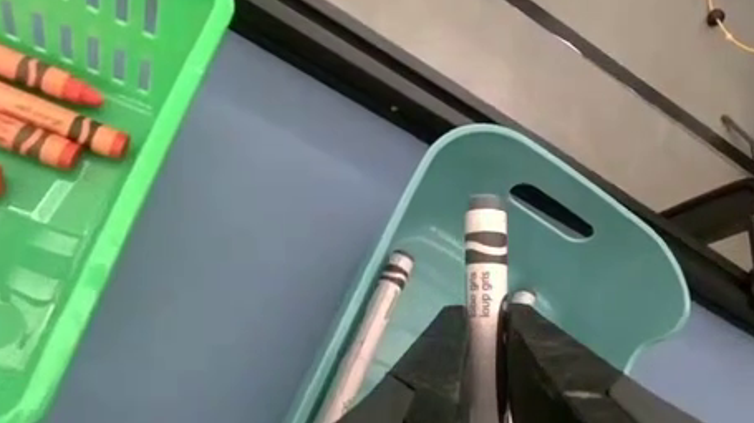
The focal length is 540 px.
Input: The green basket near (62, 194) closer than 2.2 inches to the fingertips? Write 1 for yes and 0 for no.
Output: 0
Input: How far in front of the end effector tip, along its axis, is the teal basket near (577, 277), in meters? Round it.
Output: 0.09 meters.
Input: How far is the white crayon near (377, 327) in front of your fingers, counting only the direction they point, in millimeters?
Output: 16 millimeters.
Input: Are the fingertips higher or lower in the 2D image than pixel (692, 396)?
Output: Higher.
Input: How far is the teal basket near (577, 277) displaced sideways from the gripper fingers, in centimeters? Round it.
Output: 4 centimeters to the right.
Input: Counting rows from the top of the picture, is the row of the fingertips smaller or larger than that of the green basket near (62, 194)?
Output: Larger.
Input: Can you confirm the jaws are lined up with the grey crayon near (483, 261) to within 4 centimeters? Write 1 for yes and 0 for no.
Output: 1
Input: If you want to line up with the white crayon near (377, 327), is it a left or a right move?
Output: Left.
